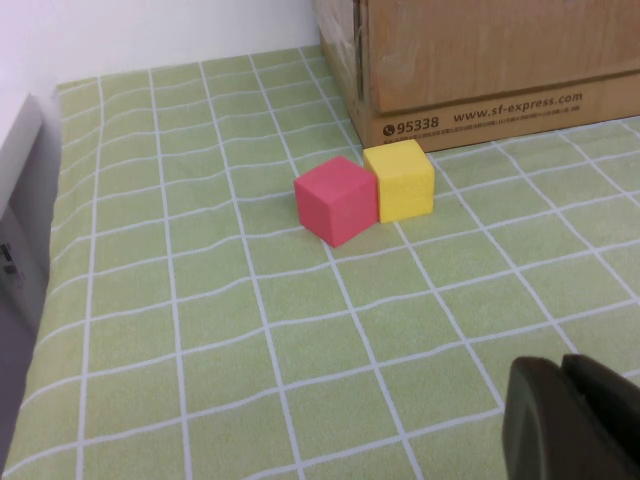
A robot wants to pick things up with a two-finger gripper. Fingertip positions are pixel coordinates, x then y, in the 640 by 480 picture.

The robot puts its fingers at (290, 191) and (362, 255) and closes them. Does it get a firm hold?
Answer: Yes

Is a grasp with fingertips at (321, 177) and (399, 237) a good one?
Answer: Yes

